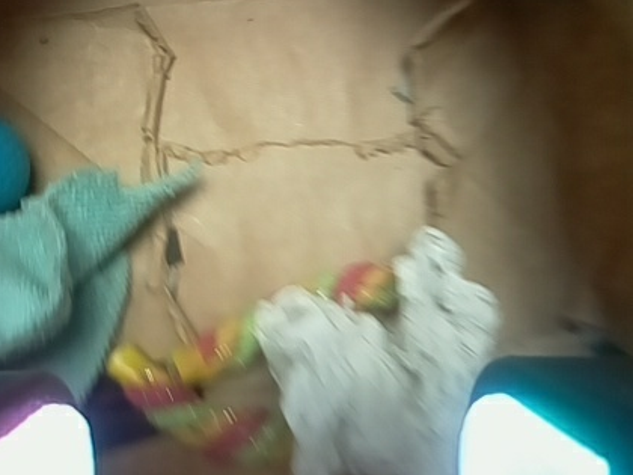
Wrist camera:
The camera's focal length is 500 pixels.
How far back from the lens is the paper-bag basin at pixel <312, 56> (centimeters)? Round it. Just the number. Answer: 19
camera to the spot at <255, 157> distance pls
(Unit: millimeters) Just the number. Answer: 185
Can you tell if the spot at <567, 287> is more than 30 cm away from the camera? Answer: no
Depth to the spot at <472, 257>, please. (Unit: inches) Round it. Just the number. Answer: 8
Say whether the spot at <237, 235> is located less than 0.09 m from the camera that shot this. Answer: no
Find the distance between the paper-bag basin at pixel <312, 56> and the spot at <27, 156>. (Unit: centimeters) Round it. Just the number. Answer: 11
